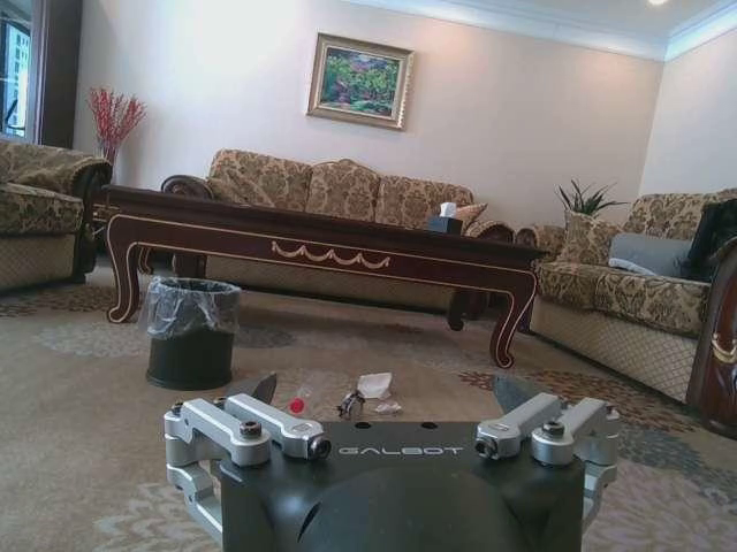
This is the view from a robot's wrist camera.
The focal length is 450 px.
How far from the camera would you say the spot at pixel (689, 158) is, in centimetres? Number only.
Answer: 347.4
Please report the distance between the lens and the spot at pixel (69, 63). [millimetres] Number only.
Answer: 3341
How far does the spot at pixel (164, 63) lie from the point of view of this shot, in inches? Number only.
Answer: 138.8
